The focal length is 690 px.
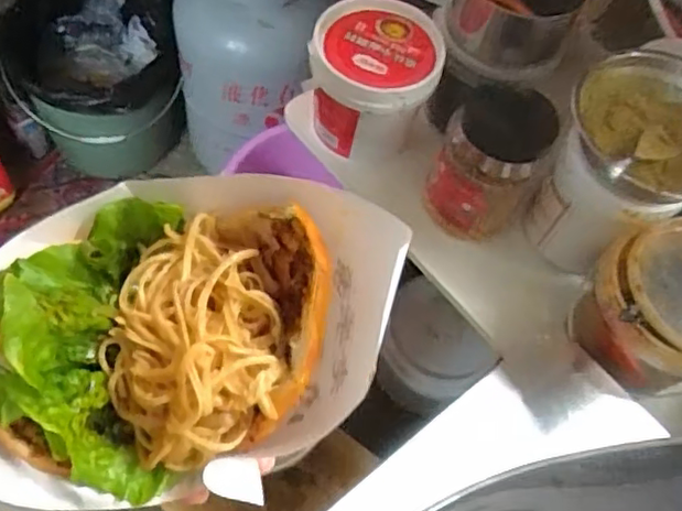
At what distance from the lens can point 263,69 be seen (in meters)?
1.20

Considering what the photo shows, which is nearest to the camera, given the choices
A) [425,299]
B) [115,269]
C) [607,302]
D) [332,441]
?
[115,269]

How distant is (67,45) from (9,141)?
0.811 ft

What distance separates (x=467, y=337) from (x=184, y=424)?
1.11 m

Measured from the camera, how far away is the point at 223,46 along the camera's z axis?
1171 millimetres

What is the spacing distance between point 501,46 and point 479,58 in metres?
0.03

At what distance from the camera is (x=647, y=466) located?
0.52 m

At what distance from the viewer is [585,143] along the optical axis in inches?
23.59

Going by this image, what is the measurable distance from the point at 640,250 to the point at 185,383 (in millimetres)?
460

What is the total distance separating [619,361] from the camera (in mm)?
597

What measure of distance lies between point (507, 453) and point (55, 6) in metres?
1.29

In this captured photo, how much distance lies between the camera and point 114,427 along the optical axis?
0.26 m

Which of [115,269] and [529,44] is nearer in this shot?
[115,269]

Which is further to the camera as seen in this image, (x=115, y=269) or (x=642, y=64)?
(x=642, y=64)

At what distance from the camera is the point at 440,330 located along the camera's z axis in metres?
1.32

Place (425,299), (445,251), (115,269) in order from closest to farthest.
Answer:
(115,269), (445,251), (425,299)

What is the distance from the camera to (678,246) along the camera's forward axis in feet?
1.99

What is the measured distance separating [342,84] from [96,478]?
0.47m

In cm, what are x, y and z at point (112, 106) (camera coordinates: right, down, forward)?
(-44.1, -28.8, 130.5)

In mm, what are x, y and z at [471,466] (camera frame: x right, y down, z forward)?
(106, 172, 582)

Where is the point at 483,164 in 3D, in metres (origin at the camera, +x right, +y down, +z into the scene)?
(0.133, -0.086, 0.656)

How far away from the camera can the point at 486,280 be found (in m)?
0.72

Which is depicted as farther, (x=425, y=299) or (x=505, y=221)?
(x=425, y=299)
